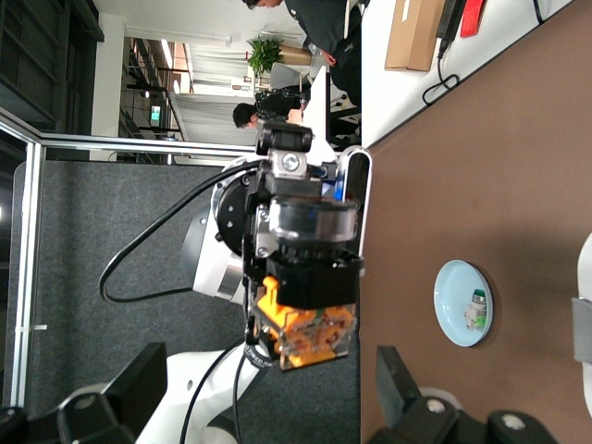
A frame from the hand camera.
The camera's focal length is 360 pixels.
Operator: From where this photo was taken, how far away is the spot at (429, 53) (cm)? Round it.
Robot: Approximately 92 centimeters.
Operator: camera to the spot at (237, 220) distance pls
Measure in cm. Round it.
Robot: It's about 32 centimeters away.
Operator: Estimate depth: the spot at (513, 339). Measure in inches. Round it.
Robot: Depth: 25 inches.
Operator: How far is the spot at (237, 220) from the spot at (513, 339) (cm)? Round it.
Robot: Looks like 59 centimeters.
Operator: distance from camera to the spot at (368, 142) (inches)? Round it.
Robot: It's about 53 inches away.
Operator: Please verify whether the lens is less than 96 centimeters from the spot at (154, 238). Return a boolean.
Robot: false
